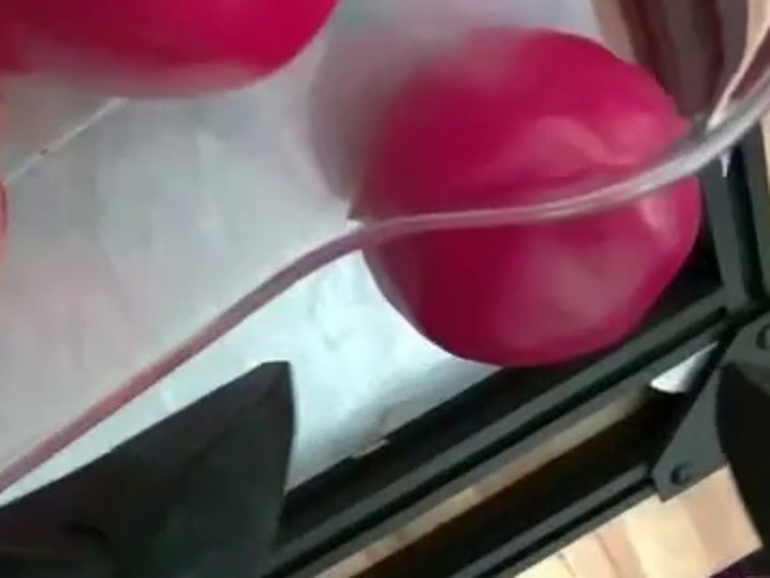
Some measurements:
Estimate how much forward motion is left before the fingertips come level with the red toy tomato @ 527,119. In m, please. Digits only. -> 0.026
how much to move the arm left or right and up or down so it lines up with the red toy tomato @ 527,119
In m, please. -> 0.004 to the right, 0.039 up
